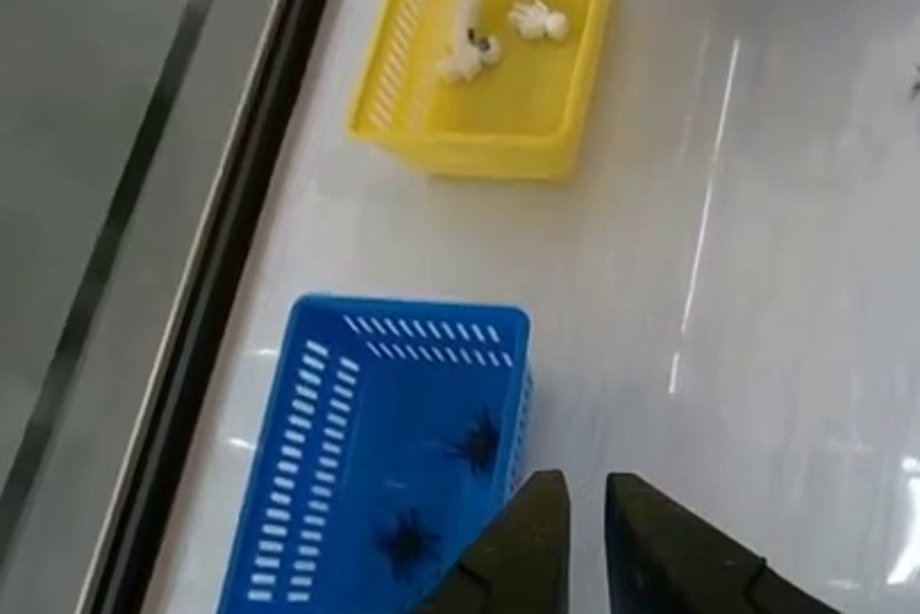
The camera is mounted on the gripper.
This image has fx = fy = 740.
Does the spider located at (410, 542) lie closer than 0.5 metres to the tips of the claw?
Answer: Yes
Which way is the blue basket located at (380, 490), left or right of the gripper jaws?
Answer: Left
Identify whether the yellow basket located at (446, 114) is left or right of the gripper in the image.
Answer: Left
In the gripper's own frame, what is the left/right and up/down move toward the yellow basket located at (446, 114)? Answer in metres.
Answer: Left 0.052 metres, up 0.052 metres
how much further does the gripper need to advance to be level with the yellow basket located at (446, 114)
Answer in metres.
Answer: 0.335 metres
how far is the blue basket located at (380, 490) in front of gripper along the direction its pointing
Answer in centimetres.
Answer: 22.0 centimetres
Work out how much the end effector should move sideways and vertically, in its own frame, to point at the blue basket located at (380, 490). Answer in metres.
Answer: Left 0.079 metres, down 0.119 metres
